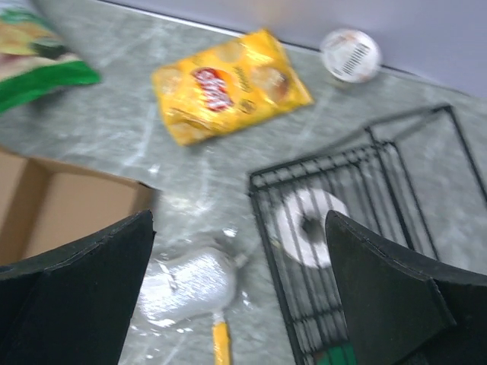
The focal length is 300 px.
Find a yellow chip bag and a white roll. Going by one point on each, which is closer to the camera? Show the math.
Yellow chip bag: at (218, 91), depth ≈ 50.8 cm
White roll: at (307, 203), depth ≈ 39.4 cm
Depths: 39.4 < 50.8
Answer: white roll
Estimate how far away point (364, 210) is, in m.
0.500
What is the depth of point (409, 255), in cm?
8.9
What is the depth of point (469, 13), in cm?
39.9
